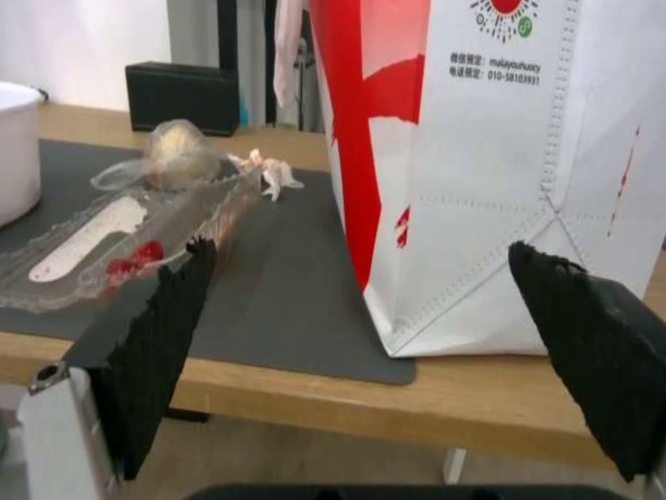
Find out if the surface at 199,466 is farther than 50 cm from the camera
yep
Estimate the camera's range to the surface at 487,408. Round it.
26 cm
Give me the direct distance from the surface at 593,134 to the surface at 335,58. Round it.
18 cm
